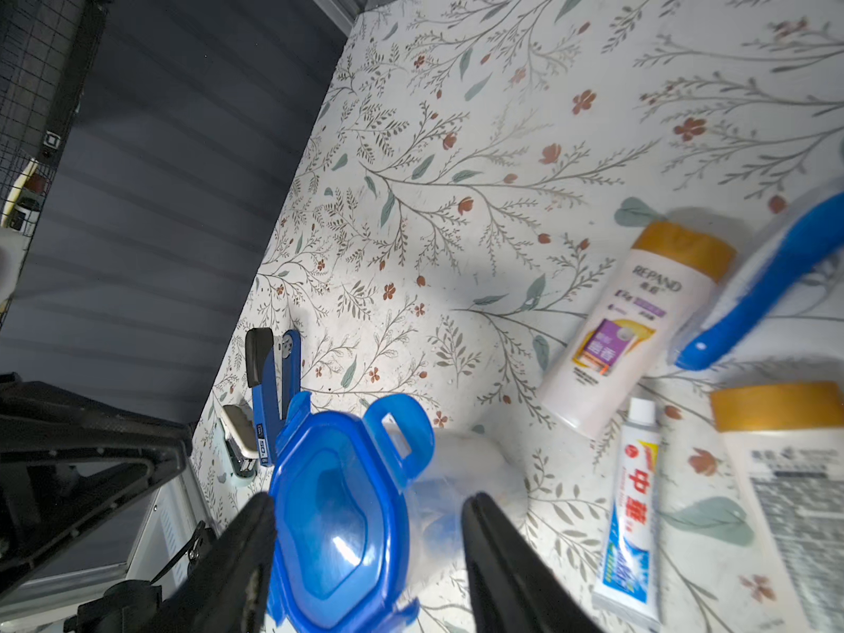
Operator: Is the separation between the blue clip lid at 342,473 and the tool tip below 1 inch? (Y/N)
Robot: N
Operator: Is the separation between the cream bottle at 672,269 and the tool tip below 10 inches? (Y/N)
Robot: Y
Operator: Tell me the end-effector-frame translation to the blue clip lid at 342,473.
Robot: left 0.6 inches, down 1.5 inches and forward 1.8 inches
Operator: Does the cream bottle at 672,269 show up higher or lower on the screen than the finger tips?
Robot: higher
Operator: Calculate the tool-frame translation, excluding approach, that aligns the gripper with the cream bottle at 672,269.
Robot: right 6.3 inches and up 0.8 inches
